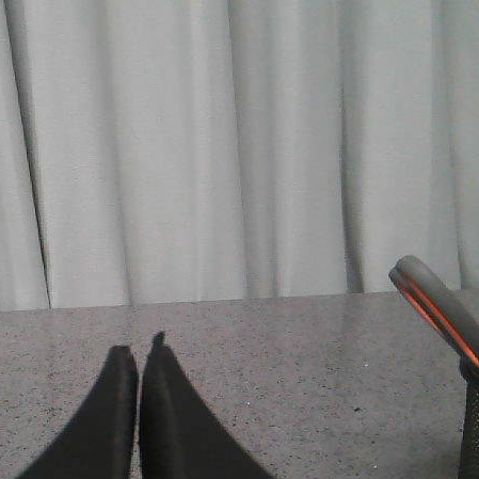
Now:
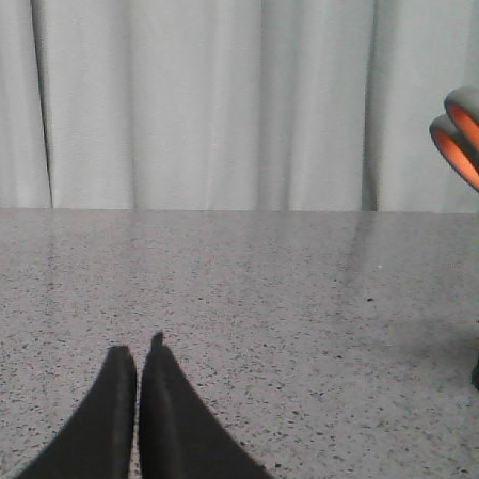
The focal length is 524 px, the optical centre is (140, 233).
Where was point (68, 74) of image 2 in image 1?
[60, 184]
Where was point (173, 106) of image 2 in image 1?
[160, 204]
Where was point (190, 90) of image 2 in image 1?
[175, 189]
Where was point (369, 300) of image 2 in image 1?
[356, 410]
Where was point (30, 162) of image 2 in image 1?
[27, 268]
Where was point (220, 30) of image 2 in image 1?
[199, 137]
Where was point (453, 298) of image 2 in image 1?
[436, 401]
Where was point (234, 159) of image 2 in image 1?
[221, 252]
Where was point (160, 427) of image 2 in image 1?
on the gripper
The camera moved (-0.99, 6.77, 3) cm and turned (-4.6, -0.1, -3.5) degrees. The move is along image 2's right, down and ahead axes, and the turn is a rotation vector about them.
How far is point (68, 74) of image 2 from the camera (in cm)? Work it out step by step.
Same point in image 1: (60, 184)
Lens distortion: small
Without the rotation = (60, 184) rotated by (4.6, 0.1, 3.5) degrees = (65, 136)
Parallax in y = 136 - 74 = 62 px
Pixels from centre = 136 - 233 = -97 px
Depth = (focal length * move down - pixels from centre * move ahead) / parallax = (524 * 6.77 - (-97) * 3) / 62 = (3547.48 - (-291)) / 62 = 3838.48 / 62 = 61.9 cm
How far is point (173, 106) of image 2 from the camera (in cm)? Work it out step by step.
Same point in image 1: (160, 204)
Lens distortion: small
Without the rotation = (160, 204) rotated by (4.6, 0.1, 3.5) degrees = (164, 163)
Parallax in y = 163 - 106 = 57 px
Pixels from centre = 163 - 233 = -70 px
Depth = (focal length * move down - pixels from centre * move ahead) / parallax = (524 * 6.77 - (-70) * 3) / 57 = (3547.48 - (-210)) / 57 = 3757.48 / 57 = 65.9 cm
